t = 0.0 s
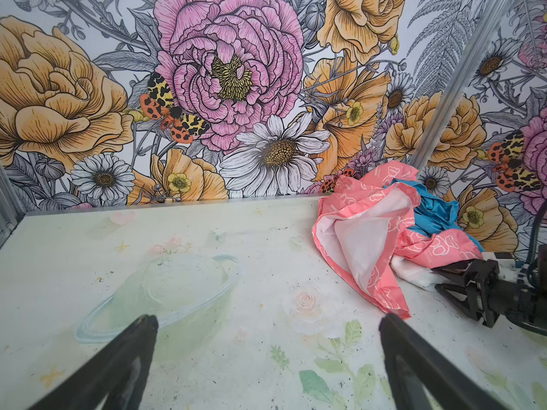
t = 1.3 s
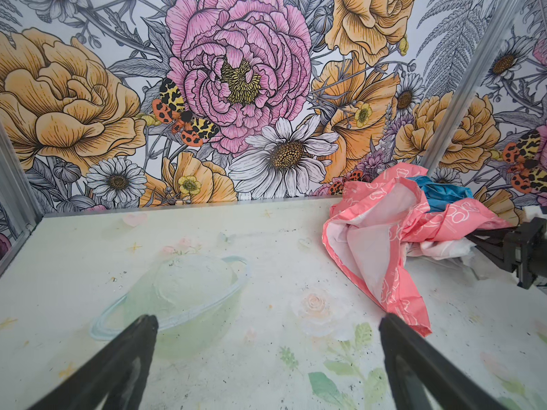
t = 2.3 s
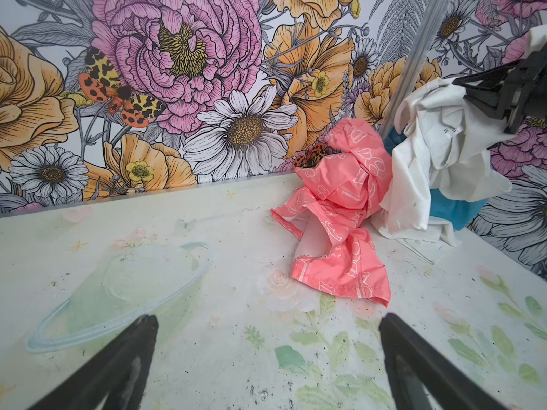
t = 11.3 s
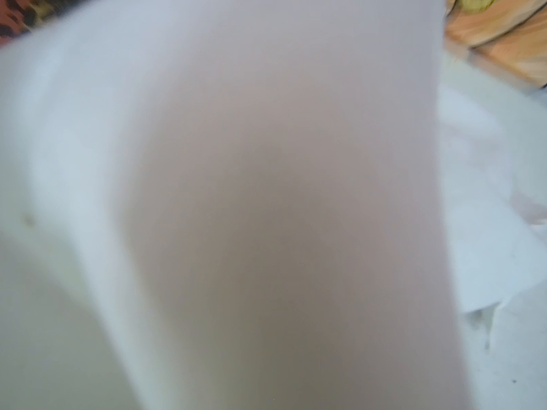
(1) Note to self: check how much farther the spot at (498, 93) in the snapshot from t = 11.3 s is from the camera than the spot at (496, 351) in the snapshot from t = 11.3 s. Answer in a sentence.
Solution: That's about 5 cm.
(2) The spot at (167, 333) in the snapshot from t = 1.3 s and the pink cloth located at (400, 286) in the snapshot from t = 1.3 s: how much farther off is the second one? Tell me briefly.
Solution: About 8 cm.
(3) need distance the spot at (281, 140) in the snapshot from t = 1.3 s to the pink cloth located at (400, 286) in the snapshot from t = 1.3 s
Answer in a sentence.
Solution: That's roughly 43 cm.
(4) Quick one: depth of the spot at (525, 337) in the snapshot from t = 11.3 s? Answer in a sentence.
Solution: It's roughly 20 cm from the lens.
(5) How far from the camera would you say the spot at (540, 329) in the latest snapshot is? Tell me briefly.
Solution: Roughly 20 cm from the viewpoint.
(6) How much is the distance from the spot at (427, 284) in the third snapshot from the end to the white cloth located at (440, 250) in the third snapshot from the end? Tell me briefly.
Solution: Just about 10 cm.
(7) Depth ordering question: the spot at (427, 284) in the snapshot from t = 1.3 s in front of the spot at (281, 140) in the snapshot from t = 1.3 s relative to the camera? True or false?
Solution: true
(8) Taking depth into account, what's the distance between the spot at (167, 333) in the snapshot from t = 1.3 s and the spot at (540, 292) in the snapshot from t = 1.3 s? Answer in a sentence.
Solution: I get 81 cm.
